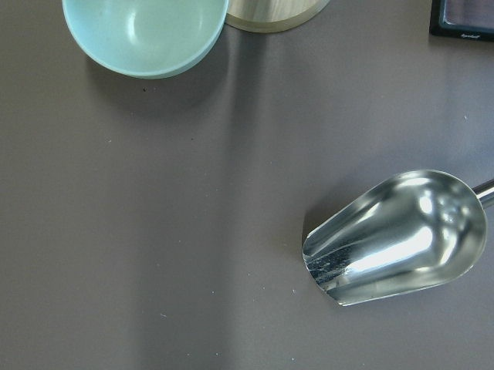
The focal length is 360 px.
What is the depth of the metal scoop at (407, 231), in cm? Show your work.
Physical size ≈ 16.0 cm
Edge pixels: (303, 257), (485, 213)
Size in pixels = √((485 − 303)² + (257 − 213)²) = 187 px
Distance = focal length × physical size ÷ size in pixels = 360 × 16.0 ÷ 187 = 30.8 cm
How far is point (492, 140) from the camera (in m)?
0.358
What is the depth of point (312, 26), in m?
0.368
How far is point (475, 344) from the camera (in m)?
0.343
